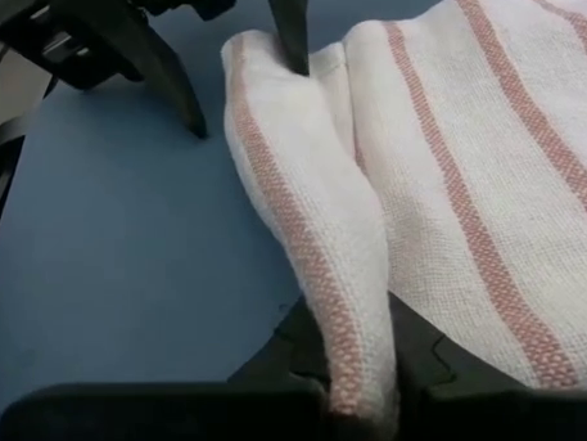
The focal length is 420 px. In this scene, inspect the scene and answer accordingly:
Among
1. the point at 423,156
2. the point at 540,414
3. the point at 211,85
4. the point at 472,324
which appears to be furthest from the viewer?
the point at 211,85

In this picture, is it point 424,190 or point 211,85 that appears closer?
point 424,190

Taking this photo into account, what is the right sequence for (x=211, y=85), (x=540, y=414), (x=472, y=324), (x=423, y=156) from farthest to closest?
1. (x=211, y=85)
2. (x=423, y=156)
3. (x=472, y=324)
4. (x=540, y=414)

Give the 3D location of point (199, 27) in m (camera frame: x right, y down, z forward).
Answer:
(-0.054, -0.112, 0.243)

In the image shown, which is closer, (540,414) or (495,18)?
(540,414)

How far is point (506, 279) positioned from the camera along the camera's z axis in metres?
0.108

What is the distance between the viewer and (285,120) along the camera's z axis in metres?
0.138

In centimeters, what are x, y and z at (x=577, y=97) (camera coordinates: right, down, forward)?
(10.0, -4.4, 14.2)

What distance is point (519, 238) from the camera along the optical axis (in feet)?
0.379

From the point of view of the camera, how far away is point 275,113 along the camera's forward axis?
0.456 feet

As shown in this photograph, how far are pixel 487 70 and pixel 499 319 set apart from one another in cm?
10.4

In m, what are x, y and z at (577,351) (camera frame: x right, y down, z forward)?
(0.063, 0.029, 0.089)

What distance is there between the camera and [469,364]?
0.063 meters

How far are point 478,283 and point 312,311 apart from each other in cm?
5.2

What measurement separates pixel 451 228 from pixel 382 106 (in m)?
0.061

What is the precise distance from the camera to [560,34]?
0.157 metres

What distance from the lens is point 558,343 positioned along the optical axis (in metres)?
0.091

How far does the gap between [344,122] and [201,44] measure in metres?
0.117

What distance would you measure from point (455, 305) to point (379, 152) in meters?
0.061

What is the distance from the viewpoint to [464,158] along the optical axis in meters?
0.137

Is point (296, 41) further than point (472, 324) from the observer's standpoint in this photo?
Yes

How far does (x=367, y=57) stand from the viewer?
0.174m

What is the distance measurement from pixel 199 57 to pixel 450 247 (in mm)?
171
